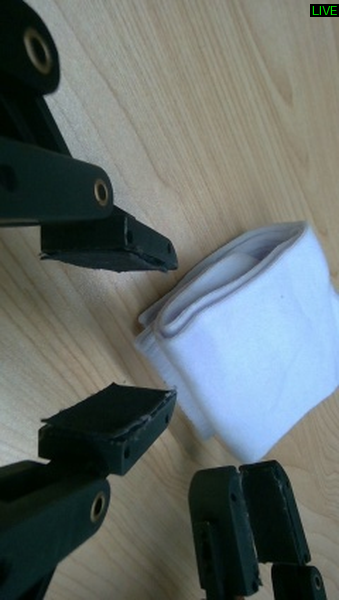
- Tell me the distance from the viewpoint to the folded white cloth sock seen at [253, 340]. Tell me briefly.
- It's 12.6 cm away.
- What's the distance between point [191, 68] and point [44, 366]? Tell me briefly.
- Roughly 13.8 cm in a straight line.
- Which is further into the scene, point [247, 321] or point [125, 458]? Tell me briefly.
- The farther one is point [247, 321].
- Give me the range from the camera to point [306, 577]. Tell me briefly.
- 13.0 cm or so.
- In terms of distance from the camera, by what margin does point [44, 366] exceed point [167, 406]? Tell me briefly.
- Roughly 3.2 cm.
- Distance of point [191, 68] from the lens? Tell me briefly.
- It's roughly 13.1 cm from the lens.
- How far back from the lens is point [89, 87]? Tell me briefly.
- Maybe 11.0 cm.
